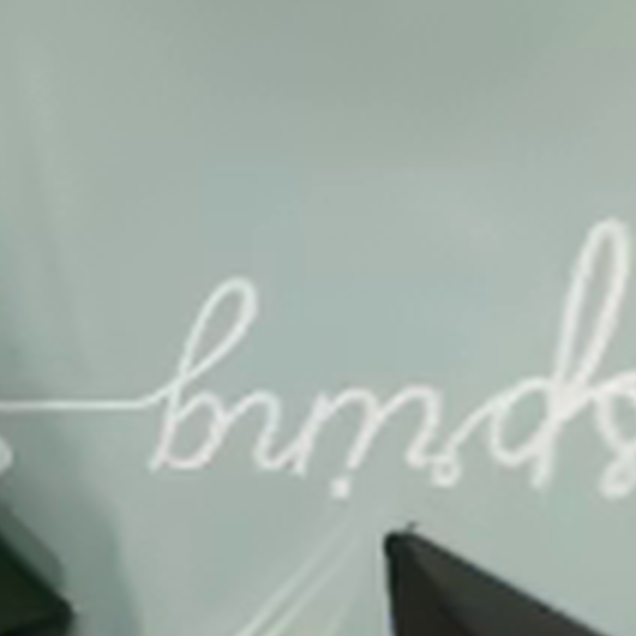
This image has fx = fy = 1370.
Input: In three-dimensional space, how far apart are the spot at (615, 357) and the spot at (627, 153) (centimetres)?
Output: approximately 3.4 cm
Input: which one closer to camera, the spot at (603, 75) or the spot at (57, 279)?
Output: the spot at (603, 75)
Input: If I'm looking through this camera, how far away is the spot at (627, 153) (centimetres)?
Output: approximately 22.0 cm
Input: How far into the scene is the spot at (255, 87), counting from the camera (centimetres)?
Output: approximately 23.9 cm
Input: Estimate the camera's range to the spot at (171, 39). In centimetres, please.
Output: approximately 24.2 cm
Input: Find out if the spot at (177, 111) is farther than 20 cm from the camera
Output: yes
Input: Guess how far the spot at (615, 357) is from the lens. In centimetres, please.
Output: approximately 23.2 cm
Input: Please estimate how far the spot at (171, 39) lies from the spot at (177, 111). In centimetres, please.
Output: approximately 1.3 cm
